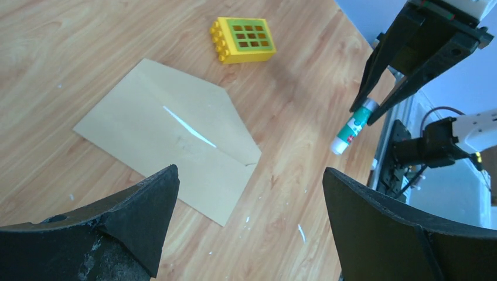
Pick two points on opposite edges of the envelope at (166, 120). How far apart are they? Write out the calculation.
Physical span ≈ 22.0 cm
Edge pixels: (114, 87), (250, 175)
Apparent span = √((250 − 114)² + (175 − 87)²) = 162 px
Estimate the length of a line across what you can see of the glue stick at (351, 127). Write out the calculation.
Physical span ≈ 7.7 cm
Edge pixels: (333, 152), (373, 100)
Apparent span = √((373 − 333)² + (152 − 100)²) = 66 px
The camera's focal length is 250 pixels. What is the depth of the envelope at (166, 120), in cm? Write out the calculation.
Depth = focal length × physical span ÷ apparent span = 250 × 22.0 ÷ 162 = 34.0 cm
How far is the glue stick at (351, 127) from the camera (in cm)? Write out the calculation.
Depth = focal length × physical span ÷ apparent span = 250 × 7.7 ÷ 66 = 29.2 cm
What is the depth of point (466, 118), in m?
0.481
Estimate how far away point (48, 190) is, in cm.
25.8
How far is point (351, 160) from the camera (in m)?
0.529
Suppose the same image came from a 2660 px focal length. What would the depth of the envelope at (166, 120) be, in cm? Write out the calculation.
Depth = focal length × physical span ÷ apparent span = 2660 × 22.0 ÷ 162 = 361.2 cm
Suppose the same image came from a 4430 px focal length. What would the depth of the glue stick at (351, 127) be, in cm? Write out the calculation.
Depth = focal length × physical span ÷ apparent span = 4430 × 7.7 ÷ 66 = 516.8 cm
